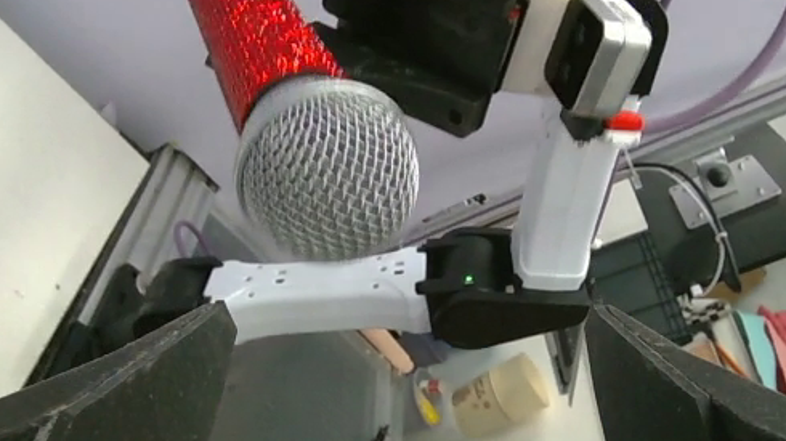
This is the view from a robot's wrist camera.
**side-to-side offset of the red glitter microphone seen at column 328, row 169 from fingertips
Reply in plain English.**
0.8 inches left to line up with the red glitter microphone seen at column 328, row 169.

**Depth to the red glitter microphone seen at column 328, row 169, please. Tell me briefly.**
Close to 6.0 inches.

